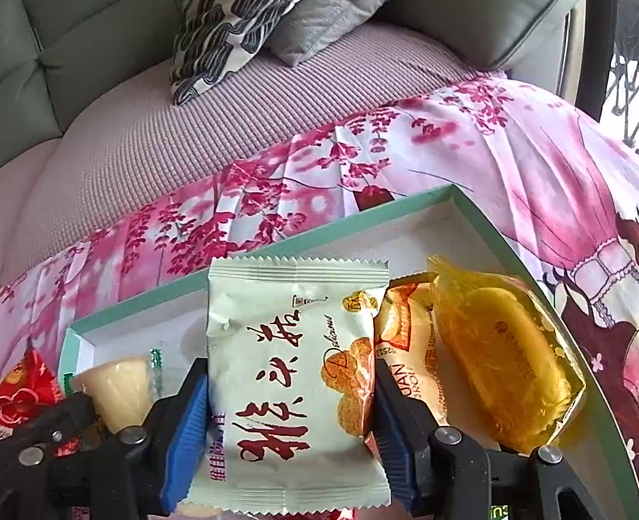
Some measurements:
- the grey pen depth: Grey pen not visible
